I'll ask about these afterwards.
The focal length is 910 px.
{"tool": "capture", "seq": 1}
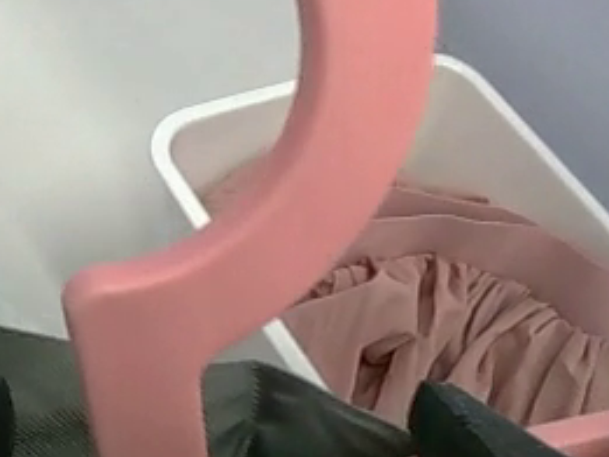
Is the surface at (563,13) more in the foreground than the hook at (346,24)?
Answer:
no
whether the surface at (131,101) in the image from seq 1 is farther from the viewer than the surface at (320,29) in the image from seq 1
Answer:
yes
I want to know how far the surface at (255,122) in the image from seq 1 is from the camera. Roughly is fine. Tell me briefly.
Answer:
Maybe 61cm.
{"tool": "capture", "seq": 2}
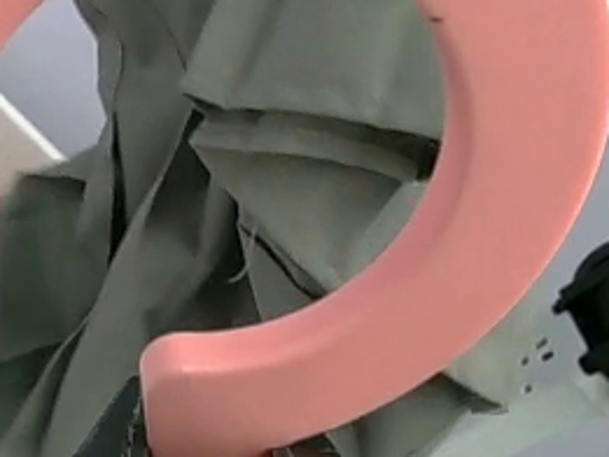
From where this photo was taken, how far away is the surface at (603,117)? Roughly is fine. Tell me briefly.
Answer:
About 9cm.
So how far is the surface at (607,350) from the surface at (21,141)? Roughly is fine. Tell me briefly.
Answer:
Around 42cm.
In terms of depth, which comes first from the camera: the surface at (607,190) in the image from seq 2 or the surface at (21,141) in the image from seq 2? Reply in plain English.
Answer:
Going with the surface at (21,141) in the image from seq 2.
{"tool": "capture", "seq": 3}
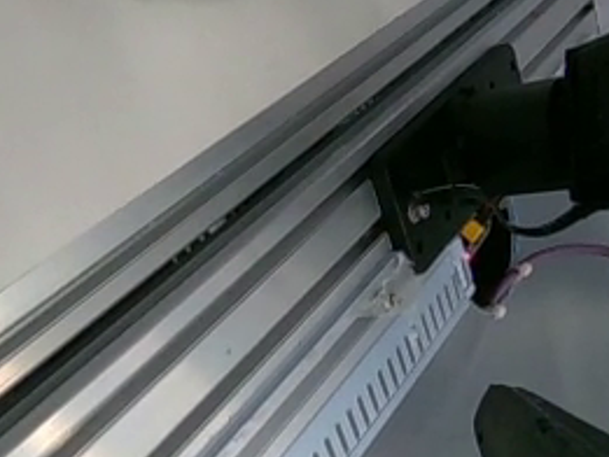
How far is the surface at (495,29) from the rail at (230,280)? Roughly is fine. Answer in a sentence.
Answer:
The distance is about 33cm.
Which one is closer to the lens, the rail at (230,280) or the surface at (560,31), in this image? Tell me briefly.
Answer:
Closer: the rail at (230,280)
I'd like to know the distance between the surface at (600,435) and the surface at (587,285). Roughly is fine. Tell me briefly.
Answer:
Close to 64cm.
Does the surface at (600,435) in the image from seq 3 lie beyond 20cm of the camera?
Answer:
no
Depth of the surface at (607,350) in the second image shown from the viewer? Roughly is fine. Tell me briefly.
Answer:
Looks like 52cm.
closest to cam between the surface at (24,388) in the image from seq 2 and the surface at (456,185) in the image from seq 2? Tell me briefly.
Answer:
the surface at (456,185) in the image from seq 2
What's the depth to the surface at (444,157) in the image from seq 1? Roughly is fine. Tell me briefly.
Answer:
Approximately 71cm.
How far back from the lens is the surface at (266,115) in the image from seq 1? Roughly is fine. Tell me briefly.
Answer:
Approximately 62cm.
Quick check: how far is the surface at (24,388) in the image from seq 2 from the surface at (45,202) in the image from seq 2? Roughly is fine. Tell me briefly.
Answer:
Roughly 9cm in a straight line.
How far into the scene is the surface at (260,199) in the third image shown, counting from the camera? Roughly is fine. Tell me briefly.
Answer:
40cm.
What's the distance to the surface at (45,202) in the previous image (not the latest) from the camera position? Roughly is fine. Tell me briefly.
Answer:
About 43cm.
